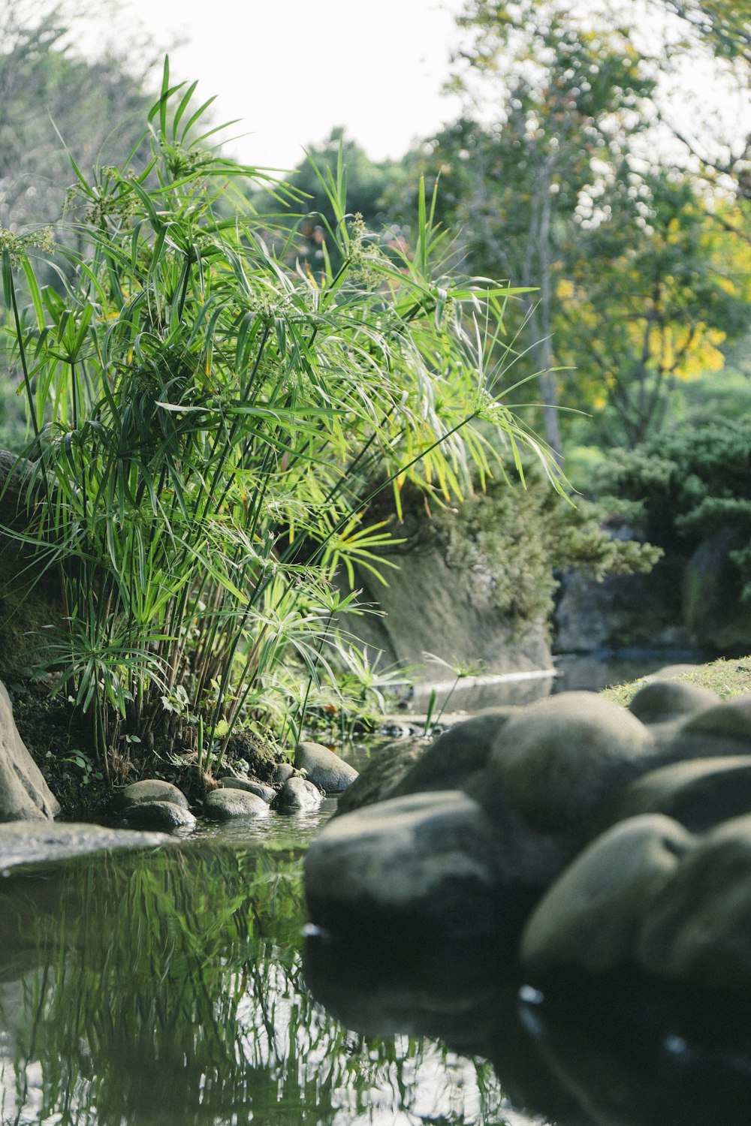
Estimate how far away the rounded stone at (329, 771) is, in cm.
420.7
